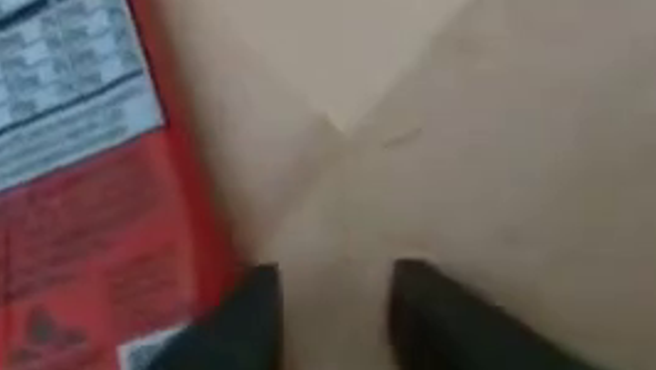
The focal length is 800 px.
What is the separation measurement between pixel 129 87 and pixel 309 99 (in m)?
0.027

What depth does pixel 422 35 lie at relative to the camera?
11.3 centimetres

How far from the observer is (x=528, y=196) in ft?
0.359

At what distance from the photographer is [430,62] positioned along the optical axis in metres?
0.113

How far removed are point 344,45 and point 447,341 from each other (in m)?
0.051

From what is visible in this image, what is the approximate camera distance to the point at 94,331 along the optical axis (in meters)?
0.122

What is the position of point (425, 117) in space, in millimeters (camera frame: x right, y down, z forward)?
(13, -10, 114)

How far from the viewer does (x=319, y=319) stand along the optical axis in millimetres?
118

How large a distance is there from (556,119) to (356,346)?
0.138 ft

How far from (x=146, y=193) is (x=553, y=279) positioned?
0.059 m

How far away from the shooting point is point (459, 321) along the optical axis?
0.086 m

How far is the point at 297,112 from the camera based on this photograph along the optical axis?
0.119 m

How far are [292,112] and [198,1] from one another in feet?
0.079

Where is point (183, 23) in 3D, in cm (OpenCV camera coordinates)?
(-2.3, -2.6, 12.5)

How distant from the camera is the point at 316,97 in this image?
11.8cm

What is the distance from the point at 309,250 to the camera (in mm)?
119

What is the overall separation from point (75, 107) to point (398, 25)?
51 millimetres

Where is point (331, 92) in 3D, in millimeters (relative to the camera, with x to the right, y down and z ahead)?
(0, -14, 117)
